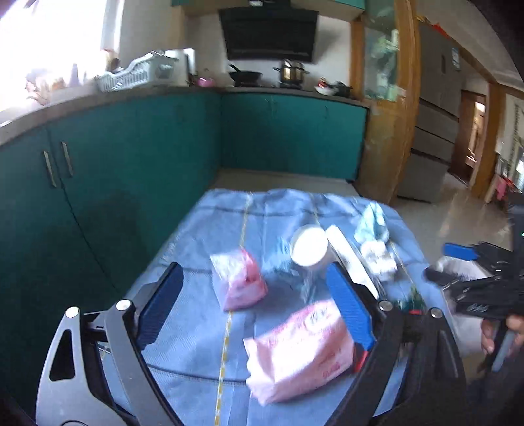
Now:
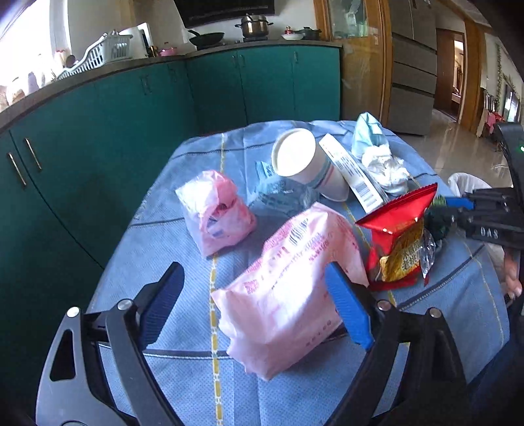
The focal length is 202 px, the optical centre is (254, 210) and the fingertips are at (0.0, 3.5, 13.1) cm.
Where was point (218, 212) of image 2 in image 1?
[243, 284]
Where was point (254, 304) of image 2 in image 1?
[272, 355]
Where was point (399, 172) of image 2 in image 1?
[389, 265]
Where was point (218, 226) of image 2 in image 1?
[240, 293]
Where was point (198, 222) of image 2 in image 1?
[227, 289]
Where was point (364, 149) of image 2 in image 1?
[366, 237]
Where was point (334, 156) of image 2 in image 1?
[337, 246]
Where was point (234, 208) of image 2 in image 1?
[255, 283]
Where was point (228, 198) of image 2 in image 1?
[252, 276]
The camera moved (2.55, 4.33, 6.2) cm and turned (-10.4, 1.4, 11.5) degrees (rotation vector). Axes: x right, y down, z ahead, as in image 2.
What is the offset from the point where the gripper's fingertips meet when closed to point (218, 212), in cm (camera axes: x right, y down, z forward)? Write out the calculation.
Same point in image 1: (243, 284)
Lens distortion: too large to triangulate
Estimated depth ≈ 16.9 cm
Right of the camera = (x - centre x) × depth / focal length = (218 - 254) × 16.9 / 202 = -3.0 cm
Down from the camera = (y - centre y) × depth / focal length = (212 - 210) × 16.9 / 202 = 0.2 cm
Offset = (right, down, depth) - fingertips = (-3.0, 0.2, 16.9) - (0.0, 3.5, 13.1) = (-3.0, -3.3, 3.8) cm
Between the fingers? no
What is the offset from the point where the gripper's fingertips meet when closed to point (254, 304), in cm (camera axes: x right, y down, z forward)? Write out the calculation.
Same point in image 1: (272, 355)
Lens distortion: too large to triangulate
Estimated depth ≈ 11.4 cm
Right of the camera ≈ 0.0 cm
Down from the camera ≈ 5.7 cm
Offset = (right, down, depth) - fingertips = (0.0, 5.7, 11.4) - (0.0, 3.5, 13.1) = (0.0, 2.2, -1.7) cm
Between the fingers? maybe
